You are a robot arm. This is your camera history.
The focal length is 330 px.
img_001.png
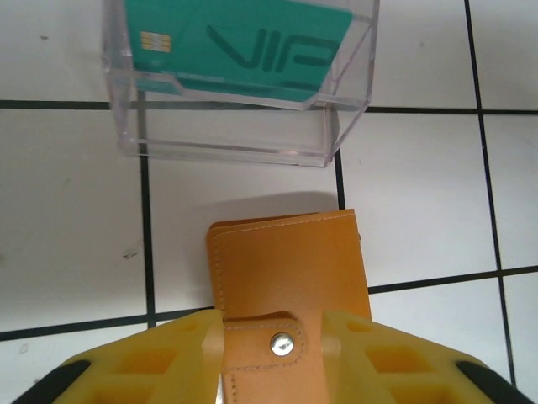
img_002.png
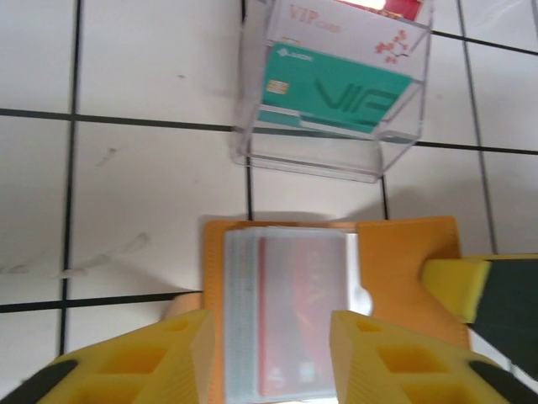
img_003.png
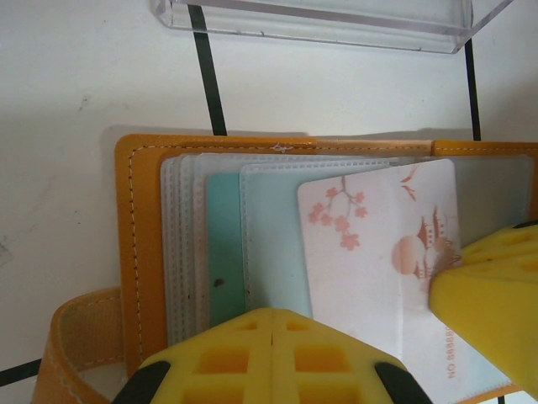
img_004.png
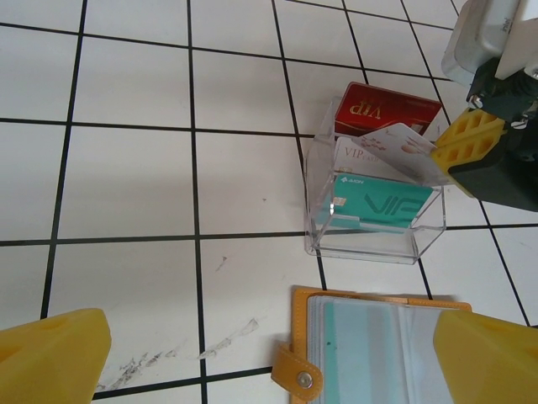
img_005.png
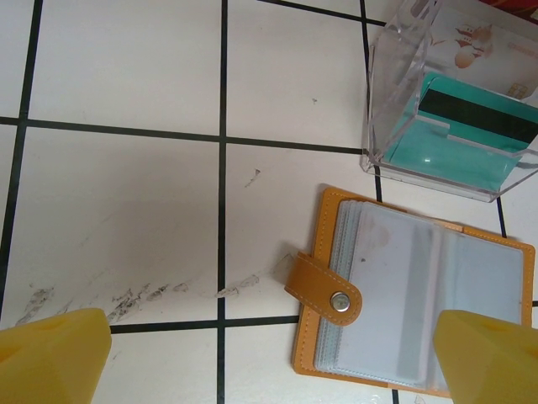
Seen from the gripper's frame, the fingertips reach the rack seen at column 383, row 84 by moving 2.8 inches to the right, 1.8 inches up and 6.0 inches forward.
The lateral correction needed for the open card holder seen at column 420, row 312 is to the right.
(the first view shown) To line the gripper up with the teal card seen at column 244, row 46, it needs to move 0.5 inches to the left.
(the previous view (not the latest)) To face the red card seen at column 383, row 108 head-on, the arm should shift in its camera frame up.
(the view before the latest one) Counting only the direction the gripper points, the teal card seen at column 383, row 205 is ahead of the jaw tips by 7.0 inches.
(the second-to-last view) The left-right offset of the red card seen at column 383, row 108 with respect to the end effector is 3.7 inches to the right.
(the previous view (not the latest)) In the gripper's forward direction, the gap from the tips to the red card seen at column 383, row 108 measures 8.6 inches.
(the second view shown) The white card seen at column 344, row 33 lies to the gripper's right.
